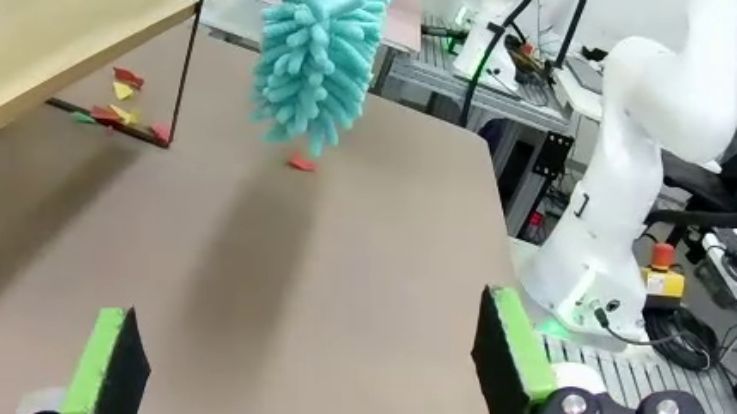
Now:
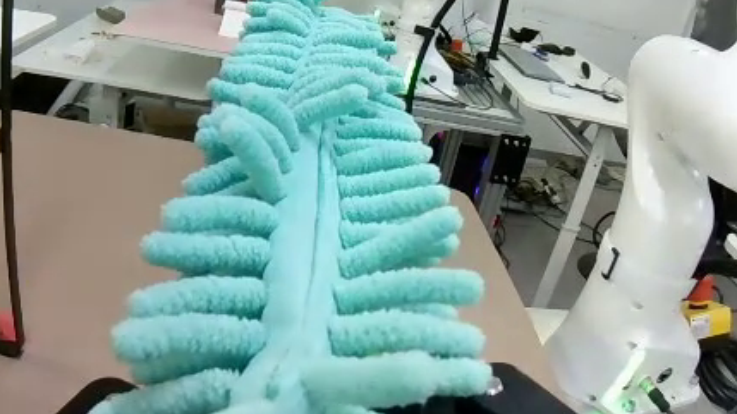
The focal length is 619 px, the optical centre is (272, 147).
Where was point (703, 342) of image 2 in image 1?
[654, 296]
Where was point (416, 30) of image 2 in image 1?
[489, 26]
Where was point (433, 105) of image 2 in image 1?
[493, 94]
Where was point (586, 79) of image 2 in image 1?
hidden
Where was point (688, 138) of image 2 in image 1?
[644, 113]
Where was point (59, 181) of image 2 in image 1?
[194, 67]
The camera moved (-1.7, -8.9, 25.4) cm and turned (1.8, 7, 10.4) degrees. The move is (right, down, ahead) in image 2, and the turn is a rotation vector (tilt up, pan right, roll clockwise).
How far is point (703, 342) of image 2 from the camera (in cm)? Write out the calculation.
Match in image 1: (654, 296)
Lens distortion: too large to triangulate
Estimated depth ~ 63.8 cm
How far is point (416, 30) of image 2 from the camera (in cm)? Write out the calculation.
Match in image 1: (489, 26)
Lens distortion: too large to triangulate
Estimated depth ~ 156.0 cm
